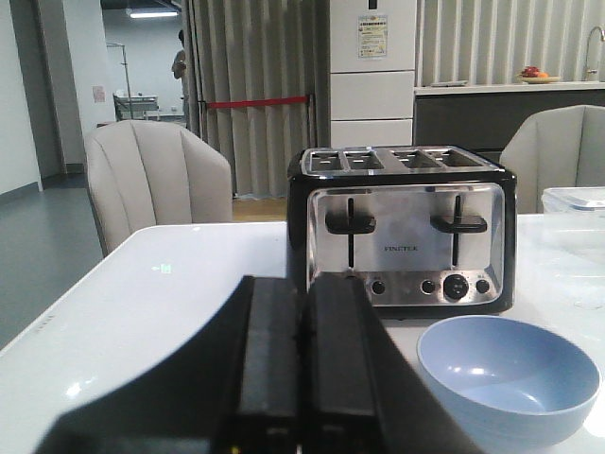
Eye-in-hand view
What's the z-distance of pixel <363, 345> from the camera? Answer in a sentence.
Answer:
Pixel <363, 345> lies at roughly 8.7 centimeters from the camera.
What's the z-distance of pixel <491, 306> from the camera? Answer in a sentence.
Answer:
Pixel <491, 306> lies at roughly 51.8 centimeters from the camera.
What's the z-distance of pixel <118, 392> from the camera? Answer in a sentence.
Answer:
Pixel <118, 392> lies at roughly 7.0 centimeters from the camera.
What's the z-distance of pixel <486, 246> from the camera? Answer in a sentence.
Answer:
Pixel <486, 246> lies at roughly 50.7 centimeters from the camera.
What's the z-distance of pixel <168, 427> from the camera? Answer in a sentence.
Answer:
Pixel <168, 427> lies at roughly 6.1 centimeters from the camera.
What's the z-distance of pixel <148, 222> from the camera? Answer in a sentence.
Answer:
Pixel <148, 222> lies at roughly 151.8 centimeters from the camera.
